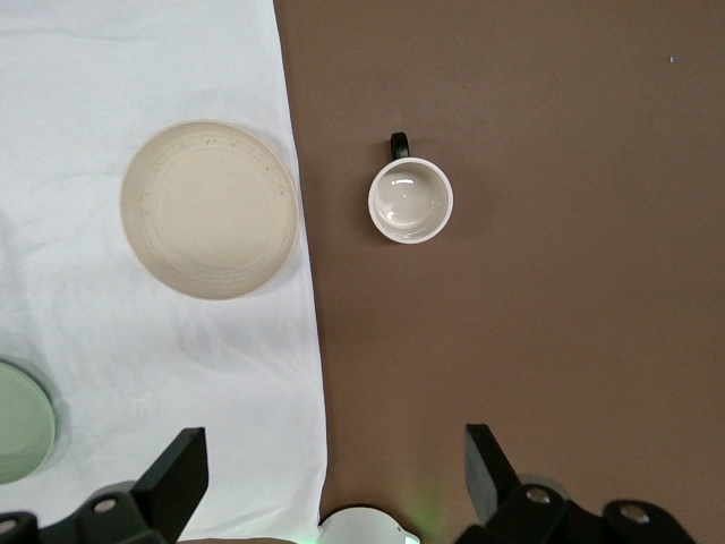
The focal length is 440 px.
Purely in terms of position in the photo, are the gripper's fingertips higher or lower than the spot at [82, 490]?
Higher.

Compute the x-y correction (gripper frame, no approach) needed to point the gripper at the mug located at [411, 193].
Right: 75 mm, up: 116 mm.

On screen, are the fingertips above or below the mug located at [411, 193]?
Below.

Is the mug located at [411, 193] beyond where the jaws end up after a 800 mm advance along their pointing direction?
No.

